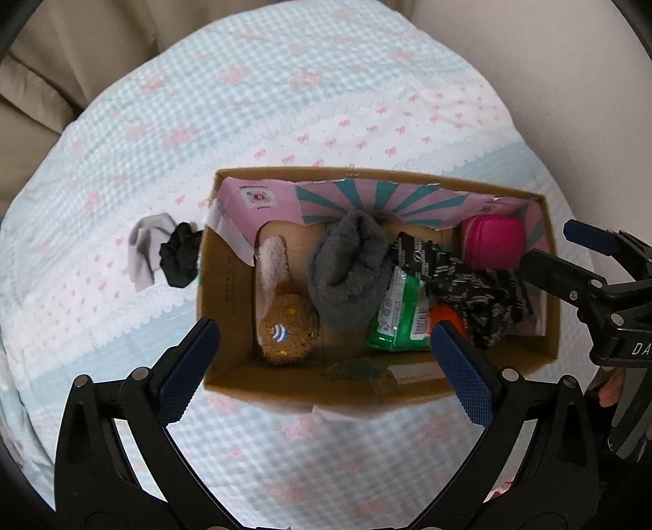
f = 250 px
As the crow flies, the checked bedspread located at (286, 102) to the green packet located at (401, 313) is 33 cm.
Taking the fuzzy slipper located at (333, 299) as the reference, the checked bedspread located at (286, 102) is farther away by 12 cm.
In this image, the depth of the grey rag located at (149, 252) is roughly 26 cm.
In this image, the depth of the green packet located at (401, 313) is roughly 23 cm.
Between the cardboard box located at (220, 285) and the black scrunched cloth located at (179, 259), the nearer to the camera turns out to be the cardboard box.
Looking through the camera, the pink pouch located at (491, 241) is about 22 cm away.
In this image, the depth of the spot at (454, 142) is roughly 32 cm.
